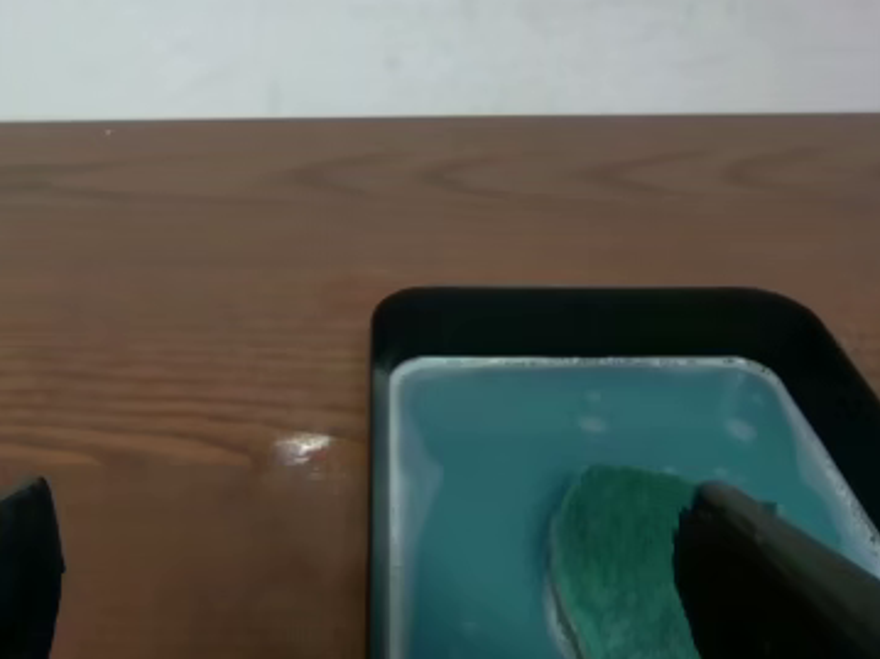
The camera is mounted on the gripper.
Counting only the direction the gripper points, the green scouring sponge @ column 618, row 518 is ahead of the jaw tips by 5 in.
For the fingers to line up with the green scouring sponge @ column 618, row 518, the hand should shift 3 in right.
